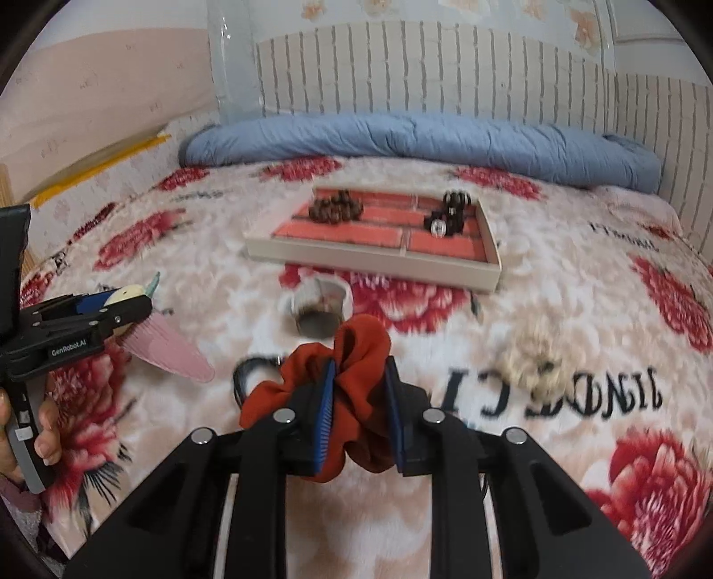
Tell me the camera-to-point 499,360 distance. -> approximately 22.4cm
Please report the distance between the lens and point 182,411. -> approximately 18.5cm
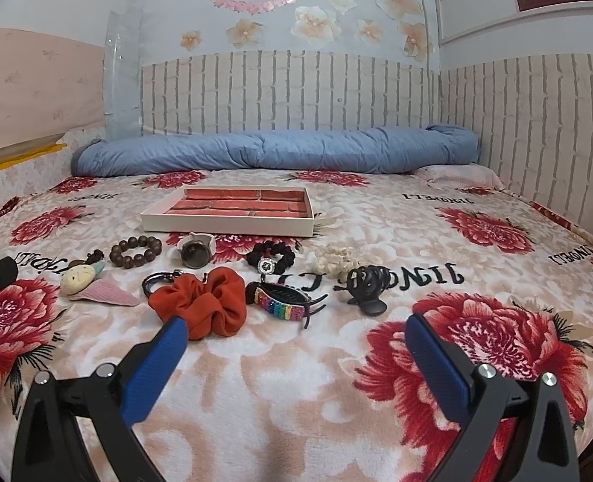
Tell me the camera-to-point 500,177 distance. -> approximately 89.3cm
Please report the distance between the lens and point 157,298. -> approximately 22.9cm
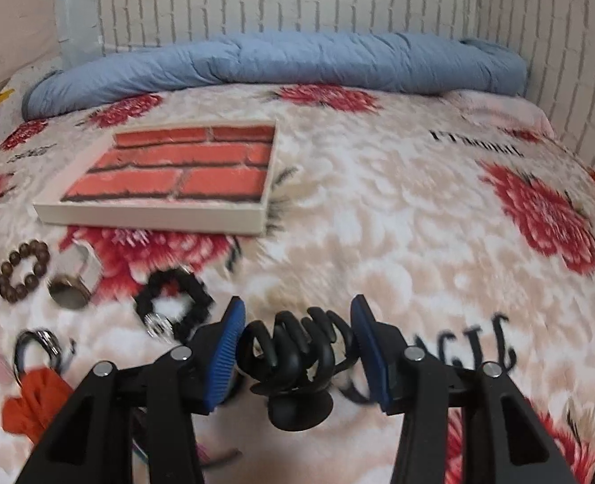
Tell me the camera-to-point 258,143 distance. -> approximately 41.6cm
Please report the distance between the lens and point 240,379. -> approximately 16.7cm
